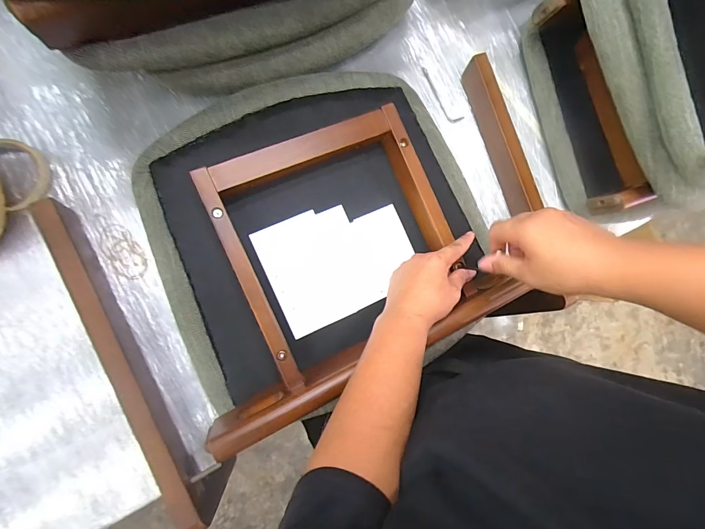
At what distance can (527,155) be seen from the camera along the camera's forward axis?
24.24 inches

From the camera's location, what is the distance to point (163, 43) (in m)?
0.40

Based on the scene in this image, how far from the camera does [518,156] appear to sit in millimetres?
616

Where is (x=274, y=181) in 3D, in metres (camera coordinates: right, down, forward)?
(-0.108, -0.114, 0.479)

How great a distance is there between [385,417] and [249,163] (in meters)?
0.35

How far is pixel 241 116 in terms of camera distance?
1.590 ft

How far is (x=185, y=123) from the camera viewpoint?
0.47 meters

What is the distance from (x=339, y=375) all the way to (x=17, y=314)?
40.4 centimetres

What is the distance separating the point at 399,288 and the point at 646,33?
496 mm

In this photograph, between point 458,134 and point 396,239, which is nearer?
point 396,239

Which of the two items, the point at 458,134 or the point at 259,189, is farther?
the point at 458,134

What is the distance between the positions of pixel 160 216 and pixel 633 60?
0.70 metres

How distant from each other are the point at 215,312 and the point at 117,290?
0.442 feet

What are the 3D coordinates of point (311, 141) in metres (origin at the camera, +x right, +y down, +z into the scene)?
(-0.057, -0.171, 0.485)

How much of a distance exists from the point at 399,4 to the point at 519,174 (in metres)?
0.34

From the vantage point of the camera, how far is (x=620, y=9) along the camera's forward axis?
19.58 inches

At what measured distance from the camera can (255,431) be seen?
0.39 metres

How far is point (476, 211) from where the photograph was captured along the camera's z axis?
55.9 cm

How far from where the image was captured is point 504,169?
24.37 inches

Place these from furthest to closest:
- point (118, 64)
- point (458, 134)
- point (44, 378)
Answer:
point (458, 134) → point (44, 378) → point (118, 64)

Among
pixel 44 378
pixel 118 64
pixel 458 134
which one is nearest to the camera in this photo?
pixel 118 64

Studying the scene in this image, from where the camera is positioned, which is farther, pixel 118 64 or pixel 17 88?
pixel 17 88

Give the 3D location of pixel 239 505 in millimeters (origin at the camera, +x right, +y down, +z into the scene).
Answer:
(-393, 839, 1217)
